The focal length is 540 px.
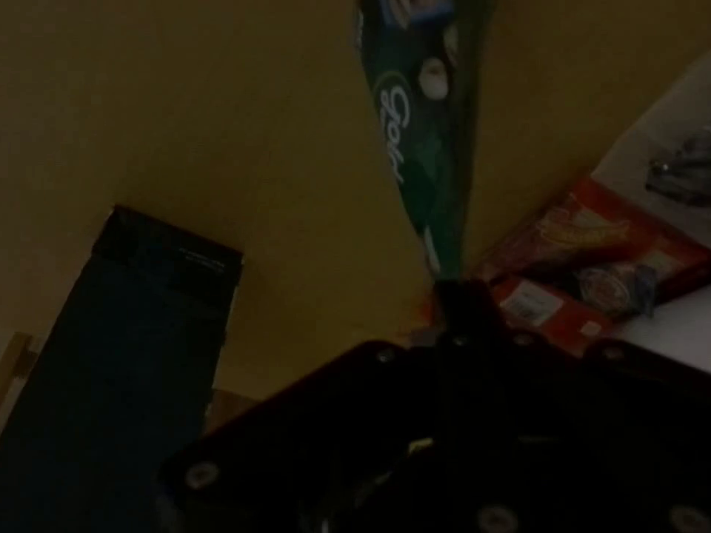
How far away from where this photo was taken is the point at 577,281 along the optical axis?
412 millimetres

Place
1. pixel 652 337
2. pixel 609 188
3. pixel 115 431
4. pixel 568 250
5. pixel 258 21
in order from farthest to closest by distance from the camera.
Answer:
pixel 652 337
pixel 568 250
pixel 609 188
pixel 115 431
pixel 258 21

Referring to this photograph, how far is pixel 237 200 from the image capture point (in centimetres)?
41.3

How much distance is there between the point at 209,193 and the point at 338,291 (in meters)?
0.149

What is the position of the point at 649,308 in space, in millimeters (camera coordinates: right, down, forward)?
(229, 33, 419)

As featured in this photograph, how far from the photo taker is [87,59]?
1.079 ft

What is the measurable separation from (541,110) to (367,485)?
0.953 ft

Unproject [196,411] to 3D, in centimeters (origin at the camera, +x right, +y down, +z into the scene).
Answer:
(-10.6, 9.7, 36.5)

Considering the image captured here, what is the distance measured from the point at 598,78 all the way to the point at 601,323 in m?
0.192

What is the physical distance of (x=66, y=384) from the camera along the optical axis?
13.02 inches

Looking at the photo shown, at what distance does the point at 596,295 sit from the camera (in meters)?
0.420

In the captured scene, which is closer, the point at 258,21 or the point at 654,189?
the point at 258,21

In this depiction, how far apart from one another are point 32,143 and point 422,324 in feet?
1.151

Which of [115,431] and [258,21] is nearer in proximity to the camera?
[258,21]

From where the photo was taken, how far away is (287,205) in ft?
1.360

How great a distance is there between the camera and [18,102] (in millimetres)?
354

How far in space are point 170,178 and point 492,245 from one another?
25.2cm

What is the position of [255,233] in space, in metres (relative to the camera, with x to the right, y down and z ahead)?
(-0.080, -0.027, 0.439)

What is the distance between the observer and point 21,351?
44.33 inches

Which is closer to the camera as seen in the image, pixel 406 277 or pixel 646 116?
pixel 646 116

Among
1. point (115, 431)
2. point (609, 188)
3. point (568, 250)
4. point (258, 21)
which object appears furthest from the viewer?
point (568, 250)

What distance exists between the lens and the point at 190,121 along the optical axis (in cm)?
35.9

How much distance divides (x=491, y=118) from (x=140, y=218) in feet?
0.891
